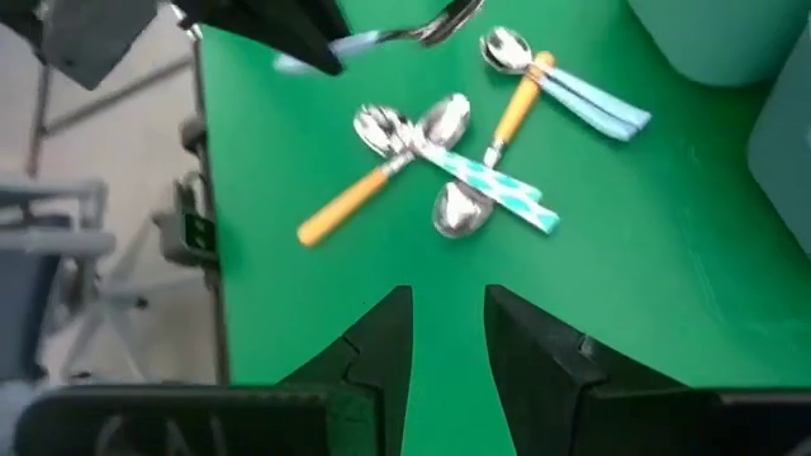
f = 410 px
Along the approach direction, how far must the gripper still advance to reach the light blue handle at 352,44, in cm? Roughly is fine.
14 centimeters
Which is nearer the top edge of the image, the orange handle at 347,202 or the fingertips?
the orange handle at 347,202
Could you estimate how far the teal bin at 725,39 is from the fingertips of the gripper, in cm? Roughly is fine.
28 centimeters
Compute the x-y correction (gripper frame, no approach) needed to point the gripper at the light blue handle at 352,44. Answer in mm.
left 41 millimeters, up 73 millimeters
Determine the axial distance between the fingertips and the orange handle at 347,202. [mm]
257 millimeters
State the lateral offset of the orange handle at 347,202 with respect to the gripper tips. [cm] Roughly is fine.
left 7 centimeters
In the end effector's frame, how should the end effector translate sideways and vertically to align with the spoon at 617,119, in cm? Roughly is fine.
right 15 centimeters, up 3 centimeters
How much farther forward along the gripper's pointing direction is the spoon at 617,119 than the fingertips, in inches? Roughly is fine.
9 inches
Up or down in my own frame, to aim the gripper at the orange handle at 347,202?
down
